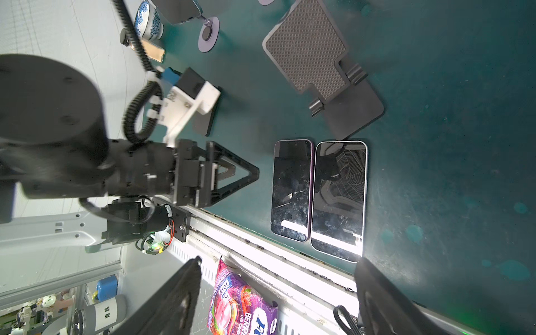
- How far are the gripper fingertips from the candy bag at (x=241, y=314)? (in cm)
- 29.9 cm.
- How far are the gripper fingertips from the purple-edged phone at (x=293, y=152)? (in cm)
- 22.7 cm.
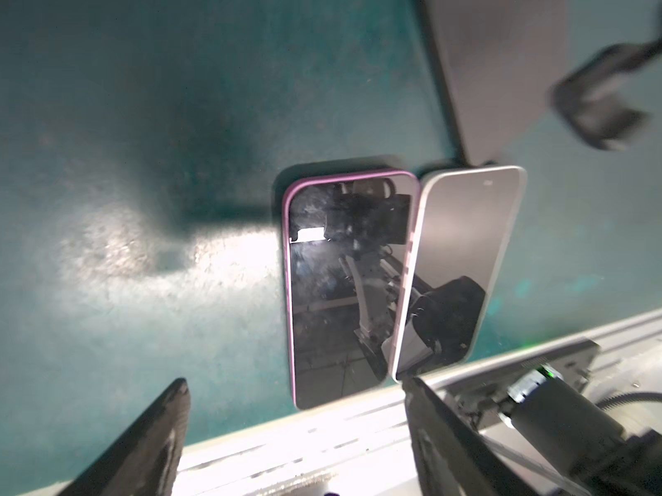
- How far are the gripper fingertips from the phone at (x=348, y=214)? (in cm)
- 8.4 cm.
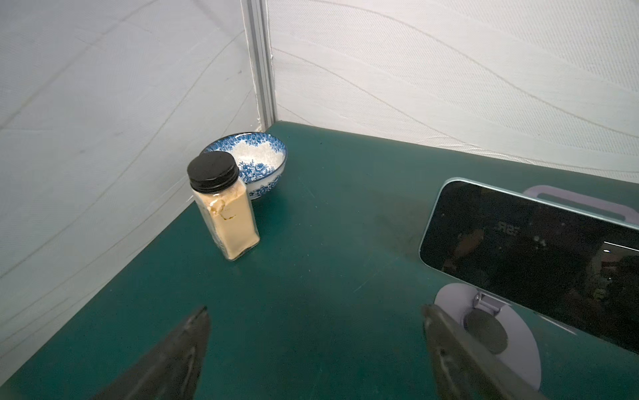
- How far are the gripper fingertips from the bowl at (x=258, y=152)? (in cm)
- 30.1 cm.
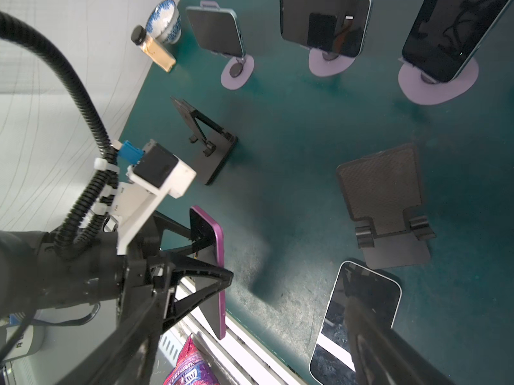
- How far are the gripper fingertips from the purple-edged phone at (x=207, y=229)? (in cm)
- 14.4 cm.
